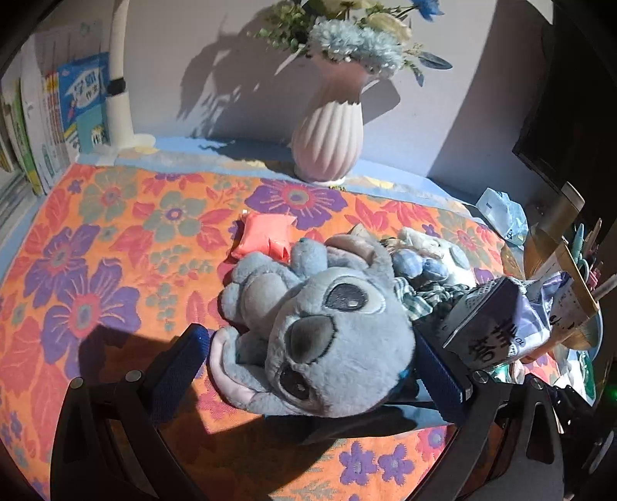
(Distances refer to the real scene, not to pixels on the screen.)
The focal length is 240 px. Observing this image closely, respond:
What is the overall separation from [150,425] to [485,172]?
63.3 cm

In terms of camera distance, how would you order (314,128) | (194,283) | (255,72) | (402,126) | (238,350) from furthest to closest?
(402,126) > (255,72) > (314,128) > (194,283) > (238,350)

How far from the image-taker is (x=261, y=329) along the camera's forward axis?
12.7cm

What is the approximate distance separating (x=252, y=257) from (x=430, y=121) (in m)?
0.412

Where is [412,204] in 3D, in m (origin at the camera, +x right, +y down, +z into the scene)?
(0.153, -0.078, 0.314)

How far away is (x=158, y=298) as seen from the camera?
15.5cm

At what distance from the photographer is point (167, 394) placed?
0.210ft

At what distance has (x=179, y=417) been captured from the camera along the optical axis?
0.106 meters

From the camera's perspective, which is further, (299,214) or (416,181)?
(416,181)

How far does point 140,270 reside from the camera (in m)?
0.165

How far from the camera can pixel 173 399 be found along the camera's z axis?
6.7 centimetres

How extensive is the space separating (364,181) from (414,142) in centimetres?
16.0

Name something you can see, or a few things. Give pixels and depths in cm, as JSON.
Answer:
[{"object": "crumpled printed bag", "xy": [498, 320], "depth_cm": 8.3}, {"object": "pink vase", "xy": [328, 142], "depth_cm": 25.1}, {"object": "grey-blue plush toy", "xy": [316, 328], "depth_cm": 8.9}, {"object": "coral pouch", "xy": [264, 237], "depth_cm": 18.5}]

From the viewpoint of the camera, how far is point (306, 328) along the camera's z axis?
0.090 metres

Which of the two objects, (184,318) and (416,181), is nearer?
(184,318)

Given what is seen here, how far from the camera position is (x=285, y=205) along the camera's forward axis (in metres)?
0.256

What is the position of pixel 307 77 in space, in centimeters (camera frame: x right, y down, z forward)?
(0.1, -29.0, 30.2)

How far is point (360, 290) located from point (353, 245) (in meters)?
0.041
